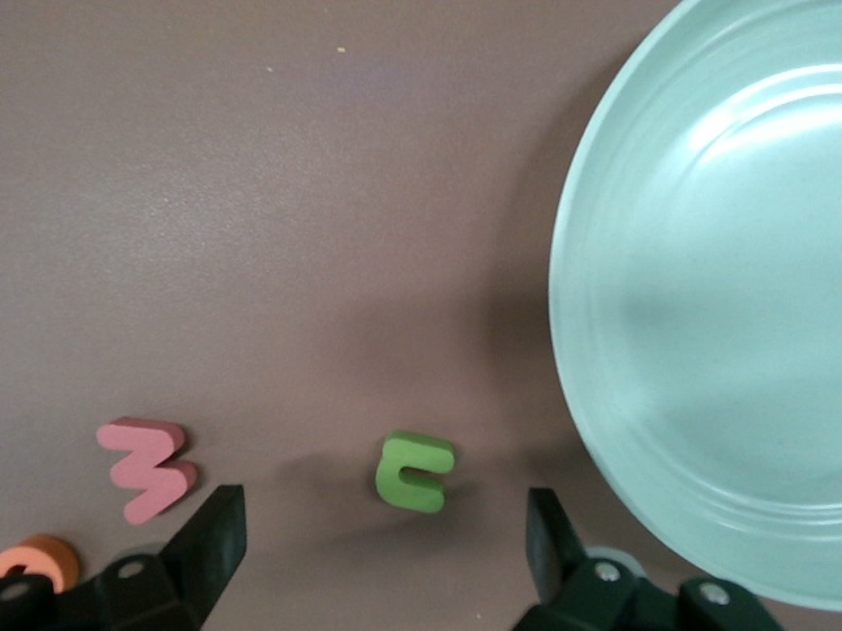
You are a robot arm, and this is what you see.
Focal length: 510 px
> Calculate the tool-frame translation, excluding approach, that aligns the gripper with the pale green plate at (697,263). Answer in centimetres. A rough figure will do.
10 cm right / 8 cm up.
